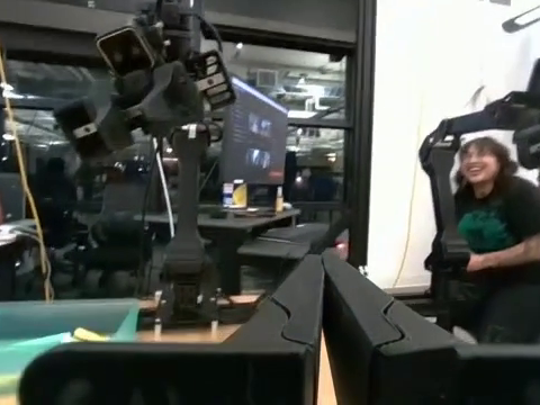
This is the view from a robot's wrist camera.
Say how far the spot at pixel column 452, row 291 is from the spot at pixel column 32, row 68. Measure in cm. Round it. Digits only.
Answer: 361
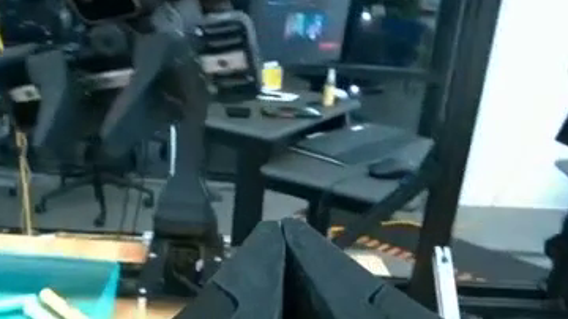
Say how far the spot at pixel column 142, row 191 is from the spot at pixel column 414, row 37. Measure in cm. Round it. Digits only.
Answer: 207
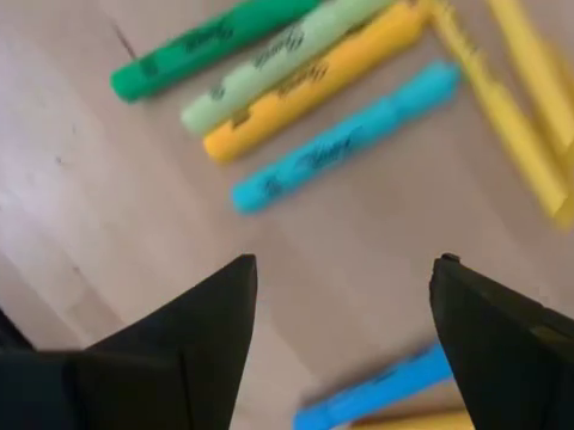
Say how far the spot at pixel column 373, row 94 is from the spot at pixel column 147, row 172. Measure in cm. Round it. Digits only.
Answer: 14
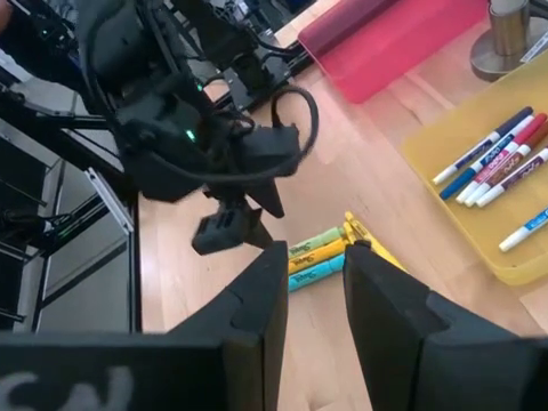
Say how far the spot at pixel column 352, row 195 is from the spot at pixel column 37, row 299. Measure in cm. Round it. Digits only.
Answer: 235
